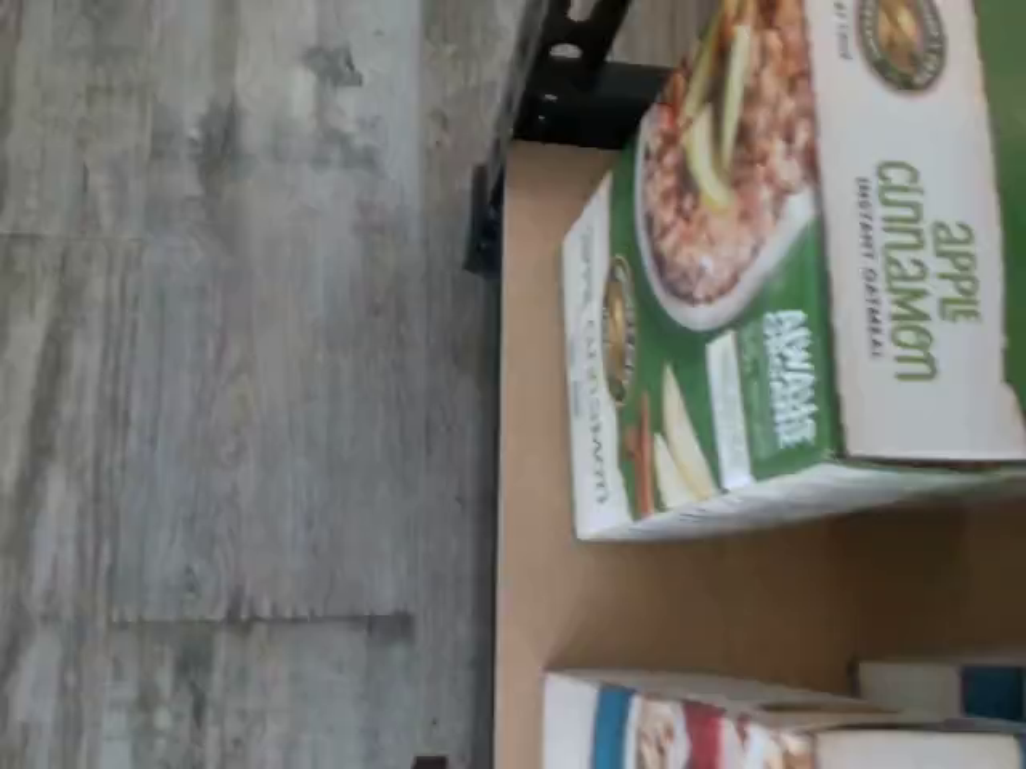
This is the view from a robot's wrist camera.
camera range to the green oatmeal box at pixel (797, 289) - 8 in
